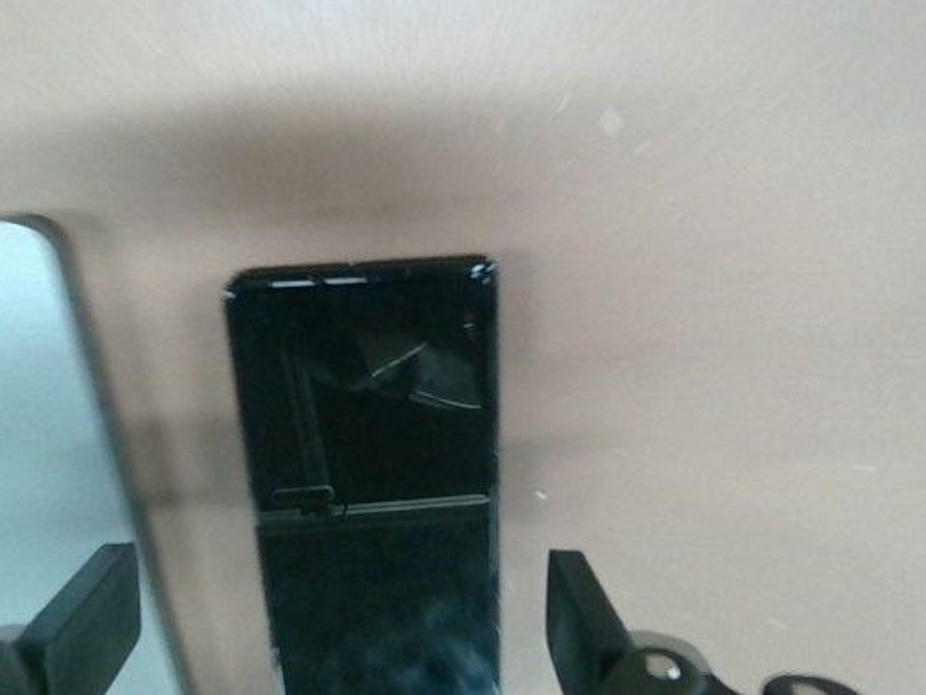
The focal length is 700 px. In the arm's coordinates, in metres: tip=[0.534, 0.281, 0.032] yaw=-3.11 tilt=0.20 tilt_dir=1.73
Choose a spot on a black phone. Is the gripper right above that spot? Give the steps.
Black phone: pixel (362, 359)
Spot straight below the gripper: (353, 498)
Gap right in the image ≈ 0.004 m
Gap up in the image ≈ 0.042 m
Image right, in the arm's axes = (cos(yaw), sin(yaw)) = (cos(-3.11), sin(-3.11)) = (-1.000, -0.032)
Image up, in the arm's axes = (-sin(yaw), cos(yaw)) = (0.032, -1.000)
Move = gap right · image right + gap up · image up = 0.004 · (-1.000, -0.032) + 0.042 · (0.032, -1.000) = (-0.003, -0.042) m
Target = tip + move = (0.534, 0.281) + (-0.003, -0.042) = (0.531, 0.239) m
Distance to move = √((-0.003)² + (-0.042)²) = 0.042 m
Lined up (within 0.02 m)? 0.042 ≥ 0.02, so no
